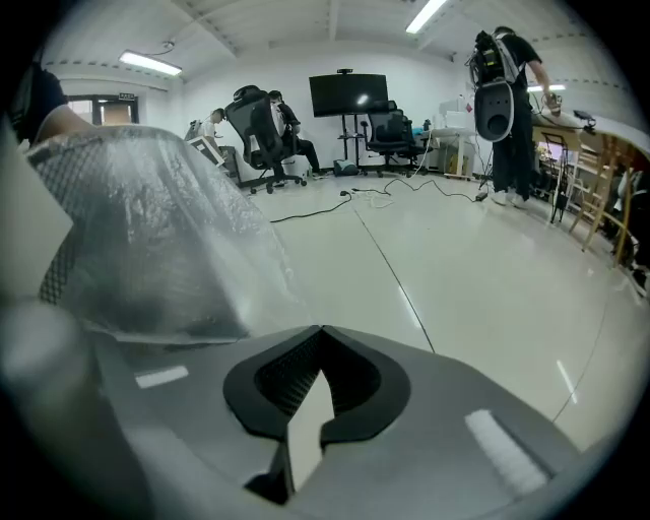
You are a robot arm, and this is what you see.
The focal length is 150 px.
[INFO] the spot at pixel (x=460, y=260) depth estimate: 32 centimetres
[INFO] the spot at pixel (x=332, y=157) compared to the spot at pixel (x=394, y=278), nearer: the spot at pixel (x=394, y=278)
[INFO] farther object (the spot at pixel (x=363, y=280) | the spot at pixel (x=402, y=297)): the spot at pixel (x=363, y=280)
